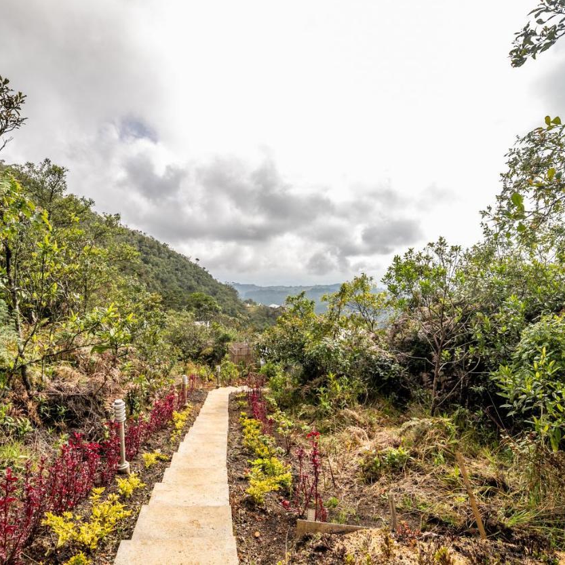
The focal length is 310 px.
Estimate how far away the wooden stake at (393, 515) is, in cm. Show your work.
Edges: (390, 493), (395, 531)
Actual span ≈ 33.2 cm
Span in pixels = sqrt((395 - 390)^2 + (531 - 493)^2) = 38 px
Depth = focal length * actual span / span in pixels = 310 * 33.2 / 38 = 270.8 cm
